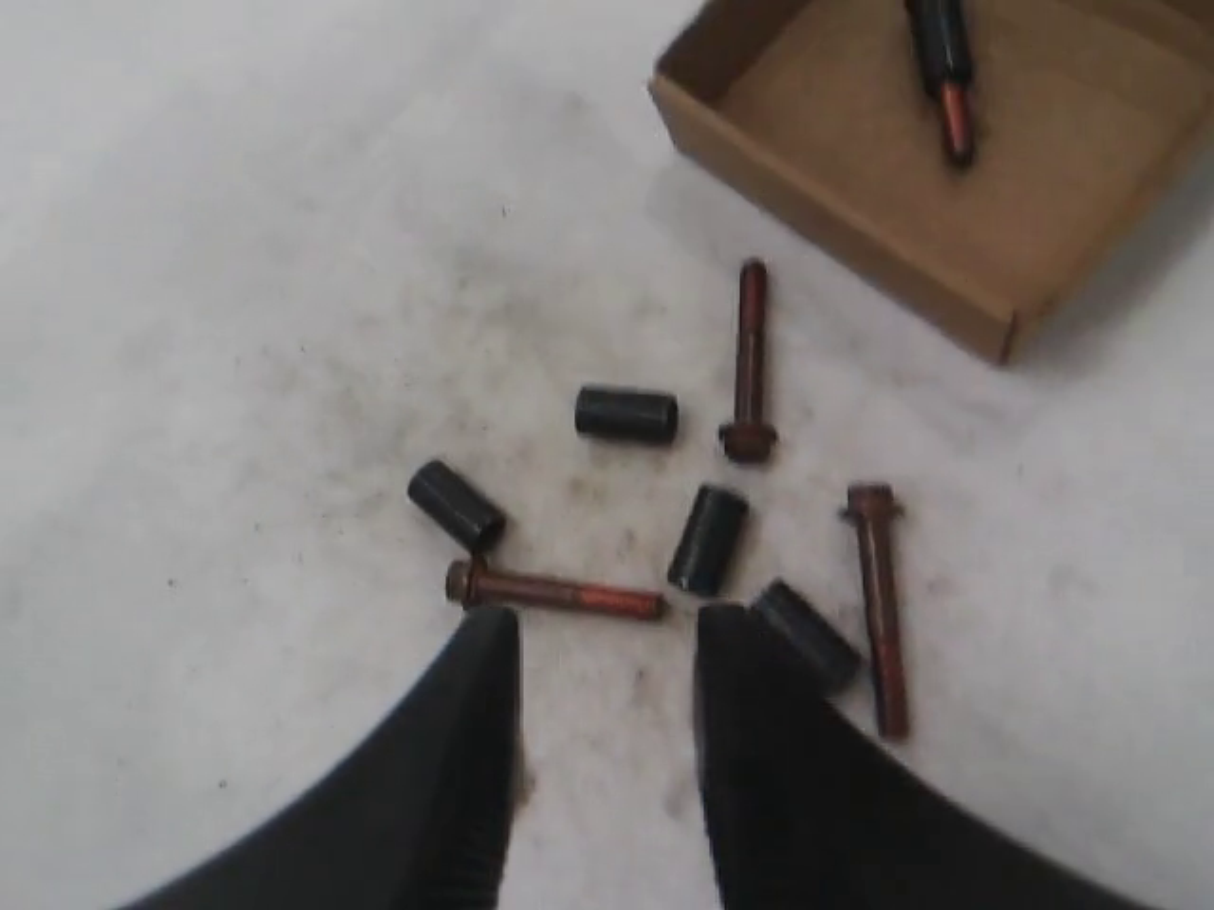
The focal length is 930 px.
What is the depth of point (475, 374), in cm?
35.4
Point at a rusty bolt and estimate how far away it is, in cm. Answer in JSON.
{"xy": [475, 586], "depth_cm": 31.4}
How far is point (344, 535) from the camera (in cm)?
34.6
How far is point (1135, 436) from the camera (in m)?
0.290
